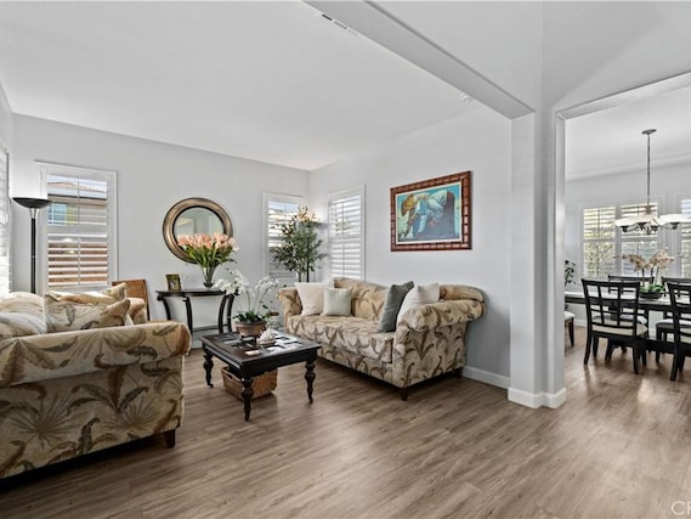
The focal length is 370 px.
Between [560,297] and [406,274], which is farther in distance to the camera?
[406,274]

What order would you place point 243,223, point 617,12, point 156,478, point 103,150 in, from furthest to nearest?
1. point 243,223
2. point 103,150
3. point 617,12
4. point 156,478

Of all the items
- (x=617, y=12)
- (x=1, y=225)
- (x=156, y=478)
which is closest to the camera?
(x=156, y=478)

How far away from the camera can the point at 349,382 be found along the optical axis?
355cm

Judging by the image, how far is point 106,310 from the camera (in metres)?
2.16

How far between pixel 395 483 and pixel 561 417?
156 cm

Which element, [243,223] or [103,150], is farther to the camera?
[243,223]

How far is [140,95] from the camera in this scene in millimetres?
3404

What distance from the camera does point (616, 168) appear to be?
582 centimetres

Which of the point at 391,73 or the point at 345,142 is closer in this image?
the point at 391,73

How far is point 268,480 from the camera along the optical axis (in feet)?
6.57

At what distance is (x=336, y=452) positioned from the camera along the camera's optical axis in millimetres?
2282

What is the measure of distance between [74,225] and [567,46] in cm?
511

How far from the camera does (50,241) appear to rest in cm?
409

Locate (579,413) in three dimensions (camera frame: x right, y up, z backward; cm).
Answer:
(179, -118, -280)

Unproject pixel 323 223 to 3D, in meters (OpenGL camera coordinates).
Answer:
(-0.34, 0.57, -5.80)

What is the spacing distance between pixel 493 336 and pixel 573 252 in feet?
14.1

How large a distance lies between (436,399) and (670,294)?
2.59 metres

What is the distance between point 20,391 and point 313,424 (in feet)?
5.56

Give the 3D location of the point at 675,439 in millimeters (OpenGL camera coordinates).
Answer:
(2154, -1171, -2383)

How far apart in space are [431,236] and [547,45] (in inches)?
77.5

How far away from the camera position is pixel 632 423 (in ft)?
8.59

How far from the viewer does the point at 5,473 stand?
1.82 meters
